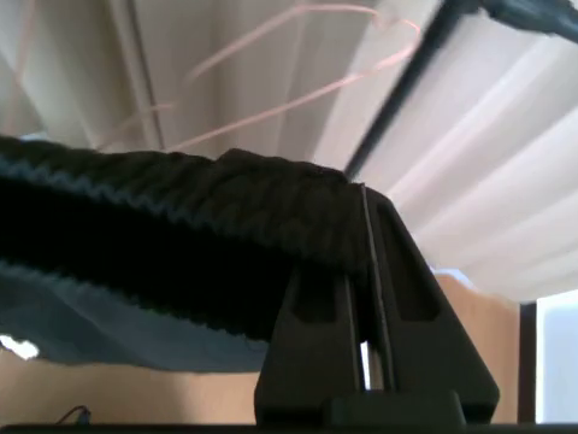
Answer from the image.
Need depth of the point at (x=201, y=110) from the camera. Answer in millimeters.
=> 995 mm
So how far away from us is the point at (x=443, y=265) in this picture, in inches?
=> 56.6 in
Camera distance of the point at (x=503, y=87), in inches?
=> 26.3 in
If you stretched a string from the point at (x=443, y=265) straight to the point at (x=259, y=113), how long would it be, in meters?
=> 0.916 m
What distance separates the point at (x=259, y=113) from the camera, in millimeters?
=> 968 mm
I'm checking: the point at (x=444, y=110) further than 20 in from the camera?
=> yes
